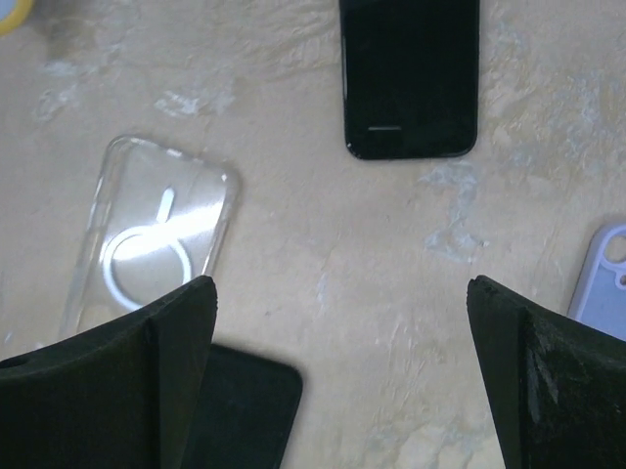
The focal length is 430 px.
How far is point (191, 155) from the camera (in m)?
0.241
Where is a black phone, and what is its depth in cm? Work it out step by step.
Pixel: (409, 38)
Endpoints: (343, 79), (476, 79)
Span in pixels = 476 - 343 = 133 px
Physical span ≈ 7.0 cm
Distance from the camera = focal length × physical span / span in pixels = 430 × 7.0 / 133 = 22.6 cm
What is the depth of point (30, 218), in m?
0.255
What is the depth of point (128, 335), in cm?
9.1
